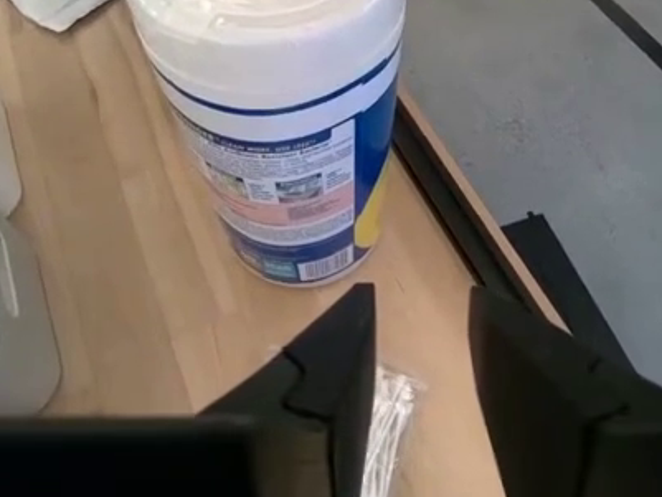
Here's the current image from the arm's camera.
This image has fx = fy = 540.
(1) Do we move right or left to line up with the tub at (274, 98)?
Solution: left
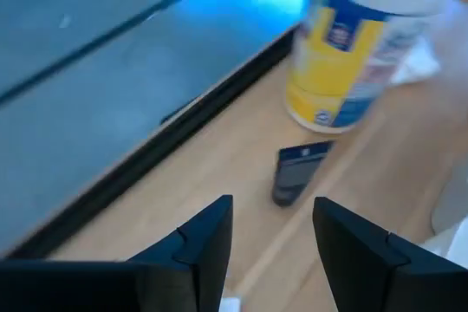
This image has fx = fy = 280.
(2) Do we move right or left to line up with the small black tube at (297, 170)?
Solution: right
